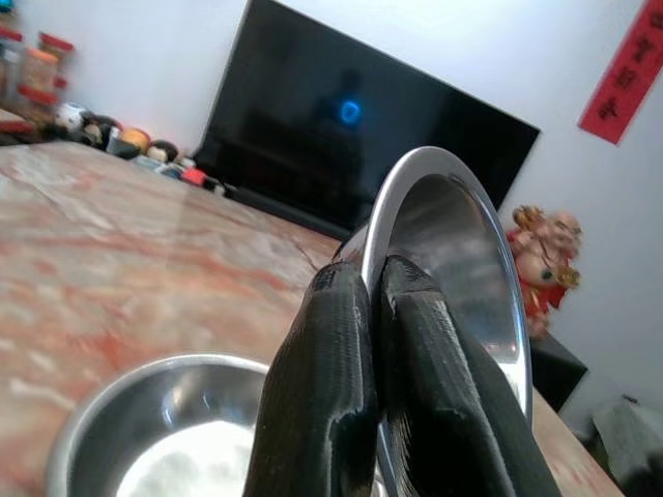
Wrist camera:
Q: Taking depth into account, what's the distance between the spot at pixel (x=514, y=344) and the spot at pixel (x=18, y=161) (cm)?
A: 73.0 centimeters or so.
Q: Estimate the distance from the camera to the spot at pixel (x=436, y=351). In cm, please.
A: Estimated at 6.3 centimeters.
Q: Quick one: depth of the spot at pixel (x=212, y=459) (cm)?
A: Maybe 25.0 centimeters.
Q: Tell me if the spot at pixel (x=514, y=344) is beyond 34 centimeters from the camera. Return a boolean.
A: false
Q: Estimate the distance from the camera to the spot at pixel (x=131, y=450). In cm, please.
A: The spot at pixel (x=131, y=450) sits about 22.0 centimeters away.
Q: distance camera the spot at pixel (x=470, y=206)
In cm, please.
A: 17.7 centimeters from the camera.
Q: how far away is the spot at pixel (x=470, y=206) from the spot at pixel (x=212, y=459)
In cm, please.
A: I'd say 20.7 centimeters.
